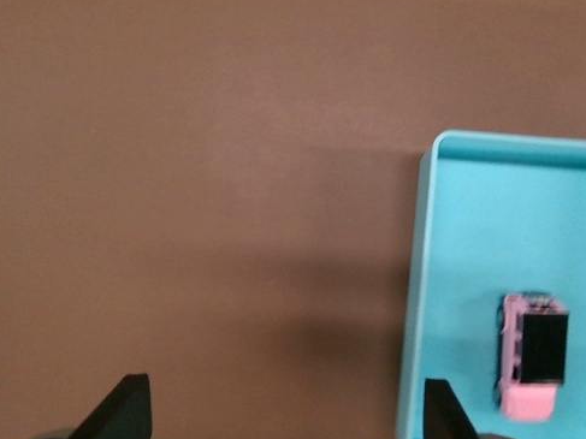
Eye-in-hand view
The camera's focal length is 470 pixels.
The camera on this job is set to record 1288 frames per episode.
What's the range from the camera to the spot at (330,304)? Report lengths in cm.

47.7

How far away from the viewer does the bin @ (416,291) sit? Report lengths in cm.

40.0

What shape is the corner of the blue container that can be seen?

The corner is rounded.

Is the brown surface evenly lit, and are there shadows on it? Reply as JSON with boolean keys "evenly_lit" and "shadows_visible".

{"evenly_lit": false, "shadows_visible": true}

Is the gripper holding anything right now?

No, it looks empty

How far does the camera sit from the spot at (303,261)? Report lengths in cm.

47.6

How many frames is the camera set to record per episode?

1288 frames

